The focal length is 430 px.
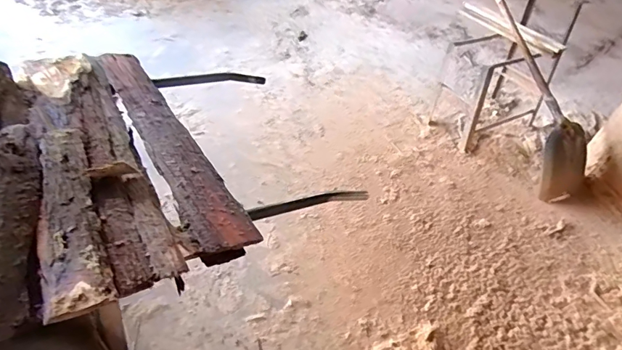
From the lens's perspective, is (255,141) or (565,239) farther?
(255,141)

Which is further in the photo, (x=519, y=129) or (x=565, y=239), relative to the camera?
(x=519, y=129)

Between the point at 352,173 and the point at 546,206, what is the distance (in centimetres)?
93.9

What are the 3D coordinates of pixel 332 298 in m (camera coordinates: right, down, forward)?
(0.084, 0.480, 1.664)

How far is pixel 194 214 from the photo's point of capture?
981 mm

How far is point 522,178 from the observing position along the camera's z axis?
2.181 meters

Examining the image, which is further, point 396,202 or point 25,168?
point 396,202

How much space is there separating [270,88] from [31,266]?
199.0 cm

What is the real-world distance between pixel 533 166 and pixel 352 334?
1.386m

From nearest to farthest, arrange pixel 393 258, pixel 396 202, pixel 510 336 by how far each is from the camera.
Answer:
pixel 510 336 < pixel 393 258 < pixel 396 202

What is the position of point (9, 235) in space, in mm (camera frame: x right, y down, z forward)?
(-573, 115, 811)

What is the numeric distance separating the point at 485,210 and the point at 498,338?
0.671 metres

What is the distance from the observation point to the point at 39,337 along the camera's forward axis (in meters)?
0.977

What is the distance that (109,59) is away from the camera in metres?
1.509

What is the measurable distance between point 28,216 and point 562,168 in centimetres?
212.1

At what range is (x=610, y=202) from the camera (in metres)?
2.070

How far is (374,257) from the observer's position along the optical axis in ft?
5.904

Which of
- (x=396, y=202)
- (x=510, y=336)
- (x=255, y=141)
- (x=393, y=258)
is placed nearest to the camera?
(x=510, y=336)

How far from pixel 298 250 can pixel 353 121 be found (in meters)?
1.001

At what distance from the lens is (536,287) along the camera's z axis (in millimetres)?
1711

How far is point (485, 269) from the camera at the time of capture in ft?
5.800

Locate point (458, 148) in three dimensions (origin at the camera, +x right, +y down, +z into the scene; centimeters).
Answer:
(80.7, -14.5, 236.2)

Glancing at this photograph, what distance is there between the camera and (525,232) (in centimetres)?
193.7
